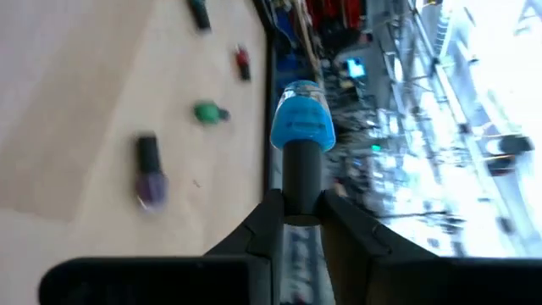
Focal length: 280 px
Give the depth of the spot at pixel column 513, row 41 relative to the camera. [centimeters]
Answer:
about 334.6 cm
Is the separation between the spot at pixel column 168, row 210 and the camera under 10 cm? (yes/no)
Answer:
no
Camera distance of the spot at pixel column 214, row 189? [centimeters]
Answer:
about 32.6 cm
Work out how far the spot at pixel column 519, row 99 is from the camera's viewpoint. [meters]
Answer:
about 3.313 m
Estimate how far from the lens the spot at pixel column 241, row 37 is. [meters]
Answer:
about 0.505 m
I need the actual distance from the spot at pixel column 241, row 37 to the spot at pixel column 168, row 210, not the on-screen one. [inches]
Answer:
about 14.8 in
